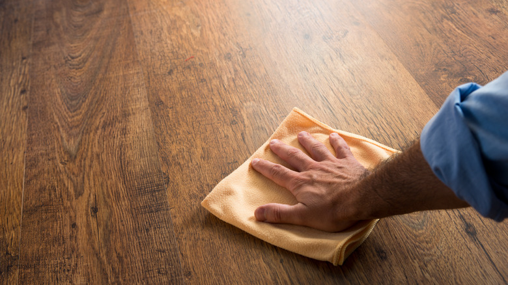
Can u tell how long the folded cloth @ 264,192 is
Report lengths in inches.
about 11.4 in

Determine whether the folded cloth @ 264,192 is wider than 12 in.
no

Give me the range from the camera to the folded cloth @ 264,192. Report lengths in inches.
about 33.4 in

